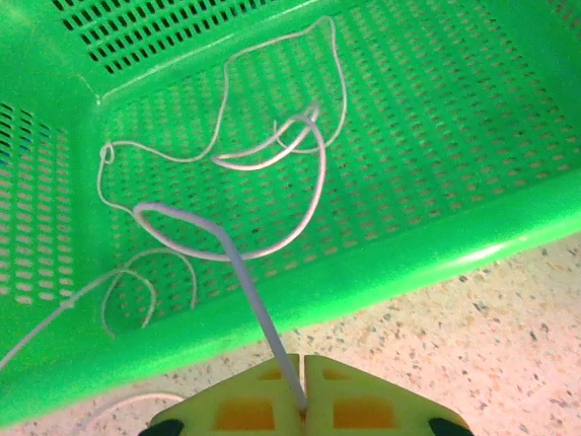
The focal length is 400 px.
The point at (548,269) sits 7.4 in from the camera.
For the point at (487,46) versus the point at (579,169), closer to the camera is the point at (579,169).
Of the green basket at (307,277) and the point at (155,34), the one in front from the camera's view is the green basket at (307,277).
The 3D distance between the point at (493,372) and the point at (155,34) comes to 11.4 in.
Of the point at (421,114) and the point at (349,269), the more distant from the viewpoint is the point at (421,114).
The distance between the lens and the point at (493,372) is 7.0 in.
